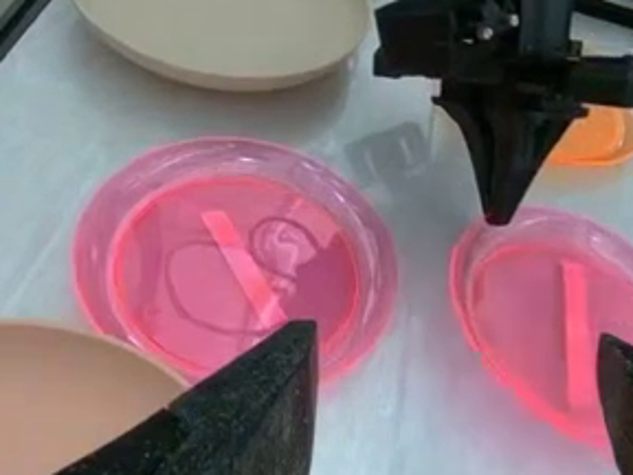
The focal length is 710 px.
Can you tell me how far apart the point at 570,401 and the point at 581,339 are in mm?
40

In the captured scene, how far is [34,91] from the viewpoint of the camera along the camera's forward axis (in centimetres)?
41.1

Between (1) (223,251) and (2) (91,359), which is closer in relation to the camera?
(2) (91,359)

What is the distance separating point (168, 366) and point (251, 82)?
17.8 centimetres

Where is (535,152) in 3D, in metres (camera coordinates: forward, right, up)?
(0.377, 0.119, 0.046)

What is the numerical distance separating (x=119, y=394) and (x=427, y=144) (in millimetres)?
245

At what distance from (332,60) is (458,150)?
0.320ft

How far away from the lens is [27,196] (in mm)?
366

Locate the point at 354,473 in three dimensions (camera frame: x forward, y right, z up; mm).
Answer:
(306, 17, -101)

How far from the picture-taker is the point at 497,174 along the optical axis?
1.244 ft

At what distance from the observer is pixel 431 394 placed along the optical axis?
1.106ft

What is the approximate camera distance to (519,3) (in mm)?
331

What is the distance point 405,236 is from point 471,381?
0.298 feet

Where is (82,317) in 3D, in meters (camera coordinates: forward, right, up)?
(0.330, -0.104, -0.036)

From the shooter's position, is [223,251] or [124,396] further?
[223,251]

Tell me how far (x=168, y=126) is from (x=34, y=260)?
0.113 meters

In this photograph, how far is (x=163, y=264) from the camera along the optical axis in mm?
352

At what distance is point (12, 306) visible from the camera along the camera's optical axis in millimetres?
327

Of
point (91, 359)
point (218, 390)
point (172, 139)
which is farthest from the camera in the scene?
point (172, 139)

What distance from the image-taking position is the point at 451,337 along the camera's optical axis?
0.359 m

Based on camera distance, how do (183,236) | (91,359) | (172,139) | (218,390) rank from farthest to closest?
(172,139)
(183,236)
(91,359)
(218,390)

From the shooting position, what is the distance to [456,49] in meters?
0.343
